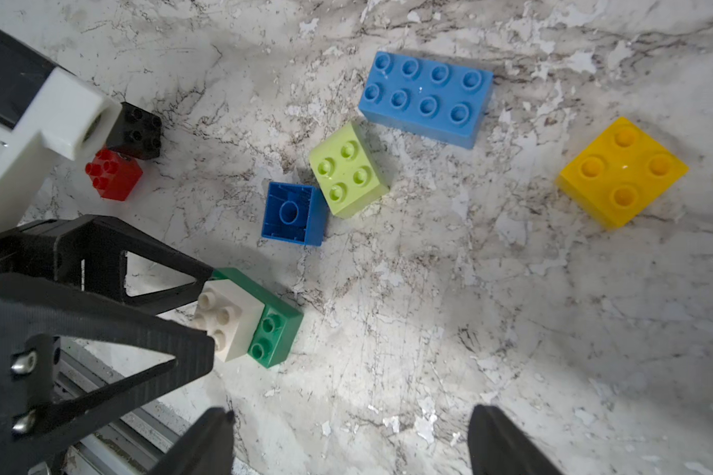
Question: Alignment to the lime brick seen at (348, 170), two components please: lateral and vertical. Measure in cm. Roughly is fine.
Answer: Right 0 centimetres, up 3 centimetres.

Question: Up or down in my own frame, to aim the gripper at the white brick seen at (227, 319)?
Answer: Down.

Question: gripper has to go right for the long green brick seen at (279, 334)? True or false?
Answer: False.

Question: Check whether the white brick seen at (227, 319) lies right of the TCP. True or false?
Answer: False.

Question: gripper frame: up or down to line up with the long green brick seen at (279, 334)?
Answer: Down.

